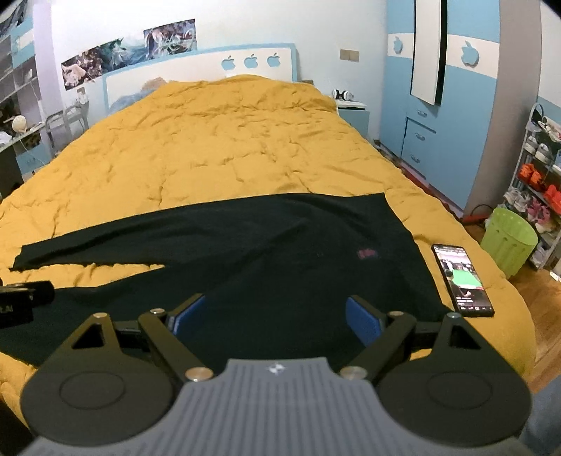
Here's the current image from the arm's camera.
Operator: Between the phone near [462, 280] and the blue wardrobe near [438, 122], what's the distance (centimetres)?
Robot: 159.1
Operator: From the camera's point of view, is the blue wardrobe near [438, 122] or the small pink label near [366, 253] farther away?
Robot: blue wardrobe
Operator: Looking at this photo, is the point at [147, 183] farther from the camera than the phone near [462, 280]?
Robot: yes
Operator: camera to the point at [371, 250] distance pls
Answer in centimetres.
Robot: 40.4
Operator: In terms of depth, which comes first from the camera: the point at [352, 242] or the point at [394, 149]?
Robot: point at [352, 242]
